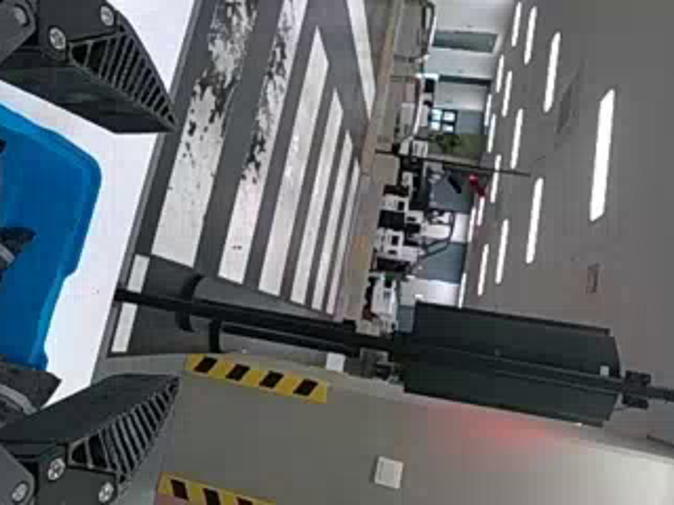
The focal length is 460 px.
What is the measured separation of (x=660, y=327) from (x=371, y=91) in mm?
5185

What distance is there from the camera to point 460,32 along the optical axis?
9.87 metres

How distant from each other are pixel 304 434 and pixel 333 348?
2.147ft

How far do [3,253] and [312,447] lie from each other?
2129mm

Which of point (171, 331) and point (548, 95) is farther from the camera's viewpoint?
point (548, 95)

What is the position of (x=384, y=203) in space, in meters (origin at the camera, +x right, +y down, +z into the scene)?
(1.016, -1.060, 9.797)

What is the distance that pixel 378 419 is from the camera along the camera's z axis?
2.28 metres

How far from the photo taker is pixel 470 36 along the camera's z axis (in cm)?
982.9

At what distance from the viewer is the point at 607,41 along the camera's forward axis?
496.2 centimetres

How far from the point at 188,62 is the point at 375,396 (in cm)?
183.4

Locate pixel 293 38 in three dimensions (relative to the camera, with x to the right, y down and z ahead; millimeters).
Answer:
(-314, -1559, 3315)

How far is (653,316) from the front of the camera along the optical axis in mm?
3012

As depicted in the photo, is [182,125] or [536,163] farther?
[536,163]

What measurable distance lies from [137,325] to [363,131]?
5367 millimetres

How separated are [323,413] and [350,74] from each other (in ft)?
13.65

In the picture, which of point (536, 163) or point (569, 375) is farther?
point (536, 163)

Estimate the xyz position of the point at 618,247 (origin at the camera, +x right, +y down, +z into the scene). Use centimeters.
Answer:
(233.7, -4.3, 375.0)

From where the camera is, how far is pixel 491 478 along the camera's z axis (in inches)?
84.75

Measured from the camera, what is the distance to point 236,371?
2.44 meters

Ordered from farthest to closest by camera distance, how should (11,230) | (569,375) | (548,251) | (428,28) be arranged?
(428,28), (548,251), (569,375), (11,230)

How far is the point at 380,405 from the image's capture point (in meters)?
2.30

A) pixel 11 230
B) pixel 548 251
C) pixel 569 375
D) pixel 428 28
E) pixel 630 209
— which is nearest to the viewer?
pixel 11 230

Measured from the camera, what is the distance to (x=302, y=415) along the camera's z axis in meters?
2.34
